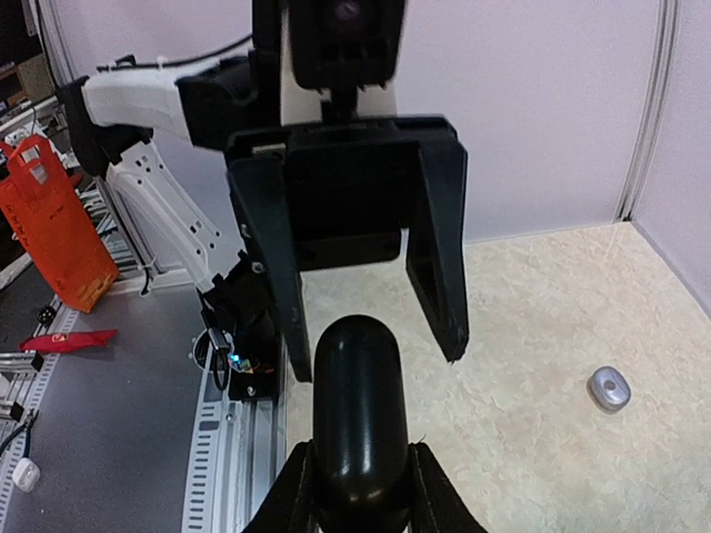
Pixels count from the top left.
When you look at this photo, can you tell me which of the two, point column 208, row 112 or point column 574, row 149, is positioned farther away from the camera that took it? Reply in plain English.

Given point column 208, row 112 and point column 574, row 149, the farther one from the lens is point column 574, row 149.

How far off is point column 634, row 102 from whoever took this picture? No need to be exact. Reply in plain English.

The estimated depth of point column 634, row 102 from the camera is 543 mm.

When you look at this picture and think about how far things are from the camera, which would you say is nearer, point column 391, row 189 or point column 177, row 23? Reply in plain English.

Of the two, point column 391, row 189 and point column 177, row 23, the one nearest the camera is point column 391, row 189.

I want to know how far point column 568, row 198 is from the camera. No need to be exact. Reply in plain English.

Measured from the camera, point column 568, row 198 is 678 mm away.

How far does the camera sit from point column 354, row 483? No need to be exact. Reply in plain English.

Measured from the camera, point column 354, row 483 is 70 mm away.

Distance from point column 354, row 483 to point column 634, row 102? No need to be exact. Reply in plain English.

Going straight from point column 634, row 102 to point column 354, row 483 covers 796 mm.

